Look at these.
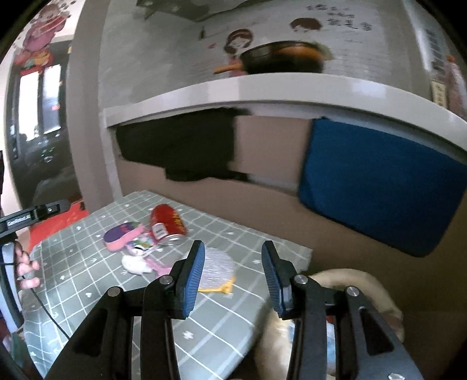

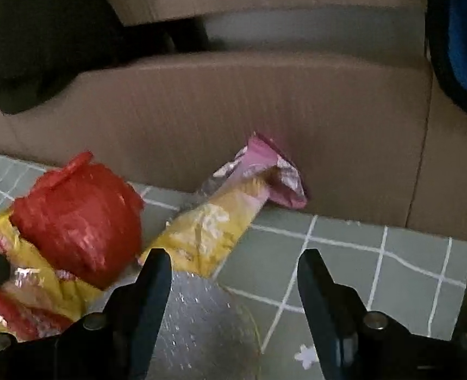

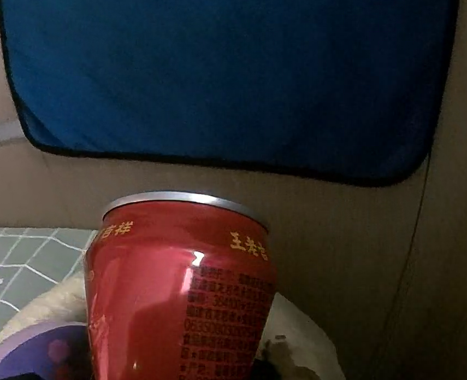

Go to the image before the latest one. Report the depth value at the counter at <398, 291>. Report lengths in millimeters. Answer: 167 millimetres, roughly.
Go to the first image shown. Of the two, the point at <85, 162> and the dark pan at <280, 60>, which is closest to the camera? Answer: I'd say the dark pan at <280, 60>.
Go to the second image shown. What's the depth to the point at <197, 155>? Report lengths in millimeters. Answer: Around 233 millimetres.
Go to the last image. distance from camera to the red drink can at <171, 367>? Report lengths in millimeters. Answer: I'd estimate 66 millimetres.
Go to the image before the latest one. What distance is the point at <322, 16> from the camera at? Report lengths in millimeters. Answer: Roughly 138 millimetres from the viewpoint.
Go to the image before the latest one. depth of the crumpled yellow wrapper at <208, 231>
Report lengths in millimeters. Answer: The camera is 198 millimetres from the crumpled yellow wrapper at <208, 231>.
